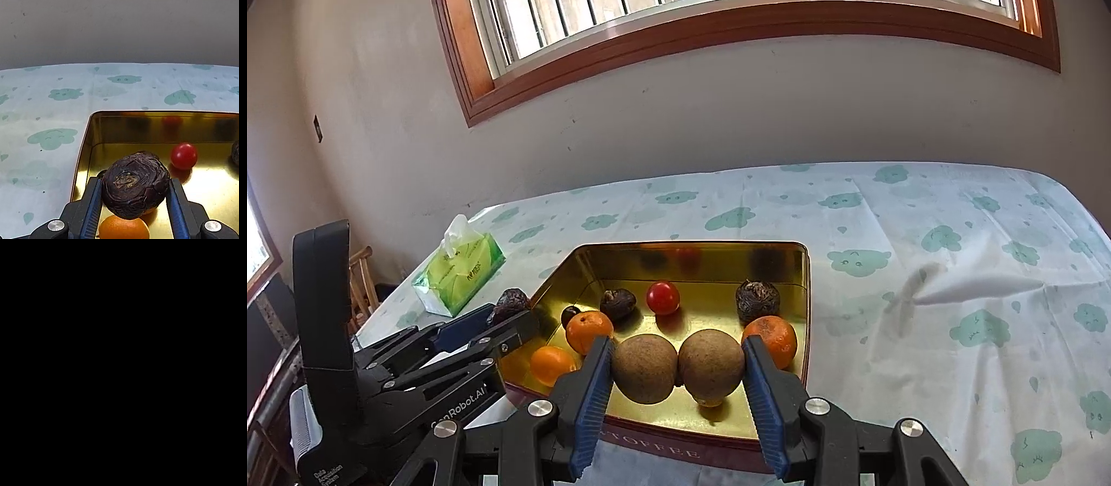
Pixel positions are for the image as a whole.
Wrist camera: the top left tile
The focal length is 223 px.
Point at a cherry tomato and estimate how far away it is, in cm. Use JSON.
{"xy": [184, 156], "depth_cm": 23.4}
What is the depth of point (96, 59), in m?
0.61
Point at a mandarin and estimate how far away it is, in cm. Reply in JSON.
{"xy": [123, 234], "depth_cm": 15.2}
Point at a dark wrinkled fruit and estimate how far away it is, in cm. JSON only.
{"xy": [136, 186], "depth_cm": 10.7}
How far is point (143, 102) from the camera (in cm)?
37.0
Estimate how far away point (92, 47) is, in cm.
59.1
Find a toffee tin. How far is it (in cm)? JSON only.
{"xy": [215, 194], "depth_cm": 21.9}
